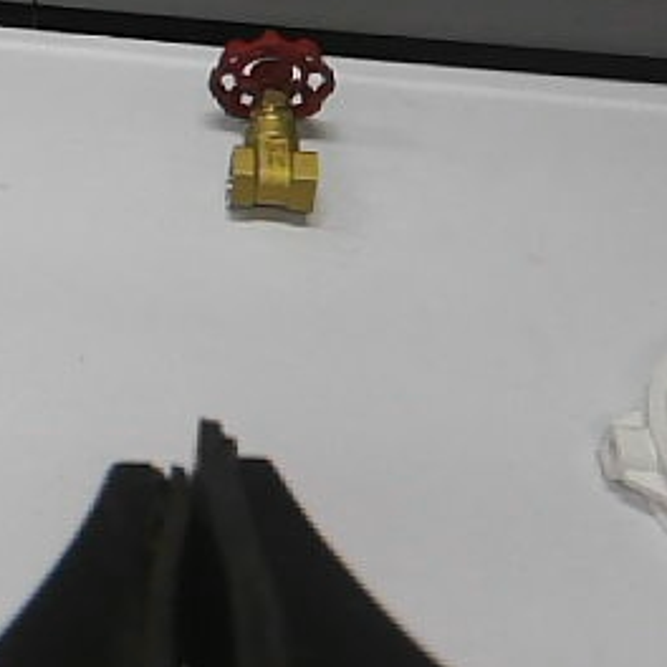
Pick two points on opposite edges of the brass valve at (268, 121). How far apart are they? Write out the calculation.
Real size ≈ 7.1 cm
Edges: (260, 206), (278, 35)
Apparent size = √((278 - 260)² + (206 - 35)²) = 172 px
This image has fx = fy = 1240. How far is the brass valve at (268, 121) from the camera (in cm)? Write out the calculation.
Distance from the camera = focal length · real size / apparent size = 1240 · 7.1 / 172 = 51.2 cm
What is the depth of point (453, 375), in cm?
43.9
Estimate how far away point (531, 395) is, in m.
0.435
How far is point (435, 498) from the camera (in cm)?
39.8
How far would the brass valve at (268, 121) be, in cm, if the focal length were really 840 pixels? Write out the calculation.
Distance from the camera = focal length · real size / apparent size = 840 · 7.1 / 172 = 34.7 cm
